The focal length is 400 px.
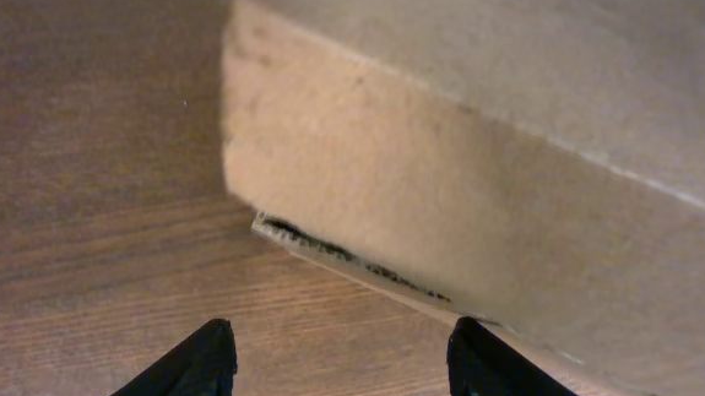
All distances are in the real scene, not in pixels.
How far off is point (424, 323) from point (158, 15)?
198 millimetres

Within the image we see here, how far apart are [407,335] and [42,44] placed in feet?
0.723

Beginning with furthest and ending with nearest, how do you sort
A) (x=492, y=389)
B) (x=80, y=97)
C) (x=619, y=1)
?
(x=619, y=1) > (x=80, y=97) > (x=492, y=389)

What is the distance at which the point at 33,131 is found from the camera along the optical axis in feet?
0.582

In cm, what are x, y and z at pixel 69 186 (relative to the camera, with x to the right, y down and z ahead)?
(-12.4, -0.5, 17.1)

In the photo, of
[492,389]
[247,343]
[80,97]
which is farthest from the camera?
[80,97]

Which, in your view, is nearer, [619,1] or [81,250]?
[81,250]

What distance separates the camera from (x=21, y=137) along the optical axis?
176mm

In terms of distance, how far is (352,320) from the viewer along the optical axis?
0.165 m

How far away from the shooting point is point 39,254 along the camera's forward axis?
0.532 feet

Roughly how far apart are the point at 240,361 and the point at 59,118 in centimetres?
13.8

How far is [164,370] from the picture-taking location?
6.6 cm

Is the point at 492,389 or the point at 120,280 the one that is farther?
the point at 120,280

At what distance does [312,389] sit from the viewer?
156 millimetres

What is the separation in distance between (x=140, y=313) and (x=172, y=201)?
0.048 m

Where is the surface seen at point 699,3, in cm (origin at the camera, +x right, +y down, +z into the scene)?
(20.1, -11.3, 23.1)

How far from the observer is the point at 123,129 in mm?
181

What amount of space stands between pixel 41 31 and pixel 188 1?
7.2cm

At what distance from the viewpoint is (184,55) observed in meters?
0.195

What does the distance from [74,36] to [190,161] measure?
0.301 ft

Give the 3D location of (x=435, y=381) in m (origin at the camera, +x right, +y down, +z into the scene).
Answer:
(0.034, 0.075, 0.161)

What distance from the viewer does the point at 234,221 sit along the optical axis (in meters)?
0.173

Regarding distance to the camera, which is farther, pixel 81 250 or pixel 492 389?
pixel 81 250
